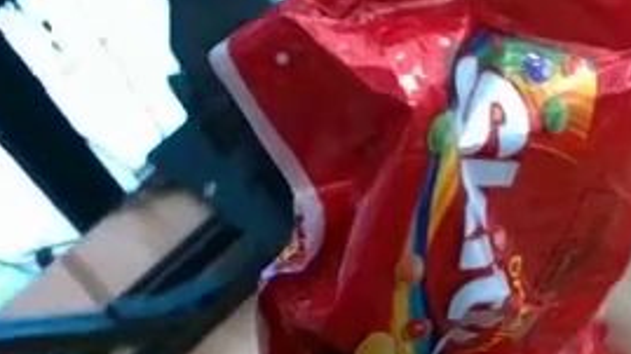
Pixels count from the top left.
Query: What depth does the camera see the red candy packet @ (467, 207) at? No need to be exact. Spell it out.
Result: ten centimetres
Query: I need to know if the spot at pixel (477, 24) is closer than 6.2 centimetres to the camera. (yes/no)
Result: no
Query: Could you check if the spot at pixel (503, 193) is closer to the camera than 8 centimetres? (yes/no)
Result: no
Query: i need the depth for the spot at pixel (479, 125)
No need to be exact. Spell it out.
Result: ten centimetres
Query: Is the spot at pixel (221, 259) farther from the camera than the spot at pixel (526, 259), or is it the other way around?
Result: the spot at pixel (221, 259)
Query: I want to know how far the spot at pixel (310, 263) is from the camera. No need to be exact. Spell it out.
Result: ten centimetres
